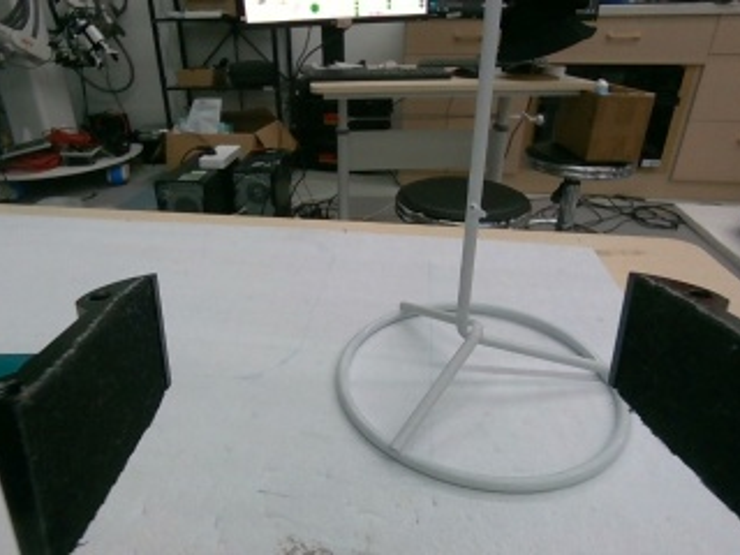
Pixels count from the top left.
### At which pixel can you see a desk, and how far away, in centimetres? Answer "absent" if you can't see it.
(447, 89), 138 cm

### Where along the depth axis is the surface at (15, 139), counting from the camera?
about 259 cm

